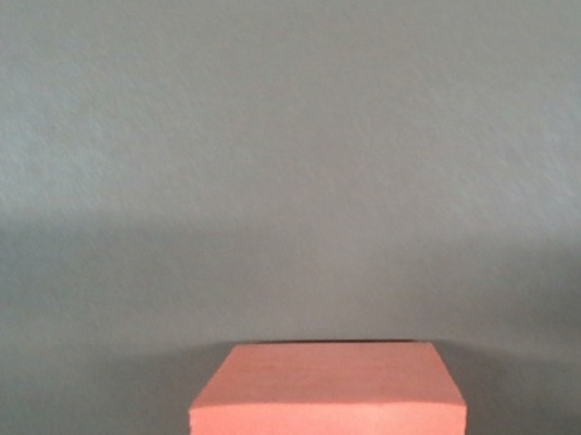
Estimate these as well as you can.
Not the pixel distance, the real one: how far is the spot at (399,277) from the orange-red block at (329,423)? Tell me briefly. 0.077 m
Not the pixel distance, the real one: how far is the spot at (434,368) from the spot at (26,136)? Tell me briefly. 0.147 m
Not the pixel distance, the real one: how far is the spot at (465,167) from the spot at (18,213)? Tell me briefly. 0.146 m
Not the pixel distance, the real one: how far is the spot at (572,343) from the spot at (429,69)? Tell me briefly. 0.103 m
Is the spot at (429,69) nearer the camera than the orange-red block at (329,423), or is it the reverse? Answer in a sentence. I'd say the orange-red block at (329,423).
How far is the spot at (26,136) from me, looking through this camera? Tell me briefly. 0.199 m from the camera.
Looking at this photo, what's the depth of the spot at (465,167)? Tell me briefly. Close to 0.185 m.
